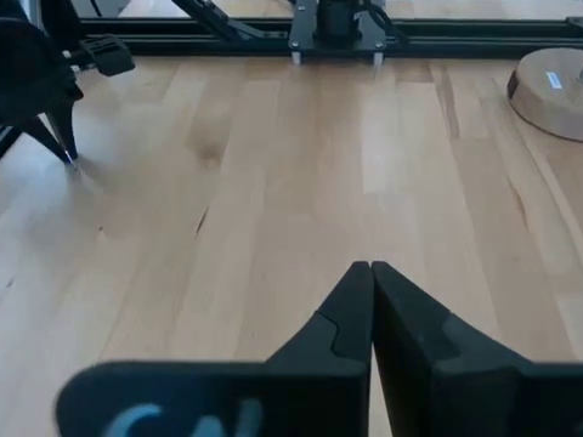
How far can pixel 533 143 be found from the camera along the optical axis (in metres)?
0.407

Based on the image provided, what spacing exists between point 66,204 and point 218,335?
0.201m

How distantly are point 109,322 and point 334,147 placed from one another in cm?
26.2

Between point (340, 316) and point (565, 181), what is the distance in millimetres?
403

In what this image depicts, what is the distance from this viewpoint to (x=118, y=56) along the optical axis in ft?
1.311

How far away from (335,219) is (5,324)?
0.872 ft

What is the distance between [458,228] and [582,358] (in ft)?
0.437

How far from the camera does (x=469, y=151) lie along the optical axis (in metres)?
0.404

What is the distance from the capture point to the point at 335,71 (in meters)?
0.511

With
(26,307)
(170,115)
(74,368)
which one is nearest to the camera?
(74,368)

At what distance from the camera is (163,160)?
16.21 inches

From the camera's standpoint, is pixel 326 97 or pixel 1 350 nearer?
pixel 1 350

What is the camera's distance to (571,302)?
289 millimetres

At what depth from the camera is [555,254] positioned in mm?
317

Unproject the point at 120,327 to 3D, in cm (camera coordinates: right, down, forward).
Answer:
(-12.5, 8.0, 29.8)

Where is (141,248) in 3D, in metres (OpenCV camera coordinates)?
(-0.126, 0.025, 0.342)

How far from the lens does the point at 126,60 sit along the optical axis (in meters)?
0.402

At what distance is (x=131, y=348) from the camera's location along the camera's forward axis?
288mm

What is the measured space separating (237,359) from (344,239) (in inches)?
5.17

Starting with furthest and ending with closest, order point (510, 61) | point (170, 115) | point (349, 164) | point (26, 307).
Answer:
1. point (510, 61)
2. point (170, 115)
3. point (349, 164)
4. point (26, 307)

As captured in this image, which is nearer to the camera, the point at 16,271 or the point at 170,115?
the point at 16,271

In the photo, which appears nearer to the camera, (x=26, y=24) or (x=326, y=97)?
(x=26, y=24)

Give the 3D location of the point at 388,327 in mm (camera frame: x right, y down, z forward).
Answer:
(19, 21, 76)
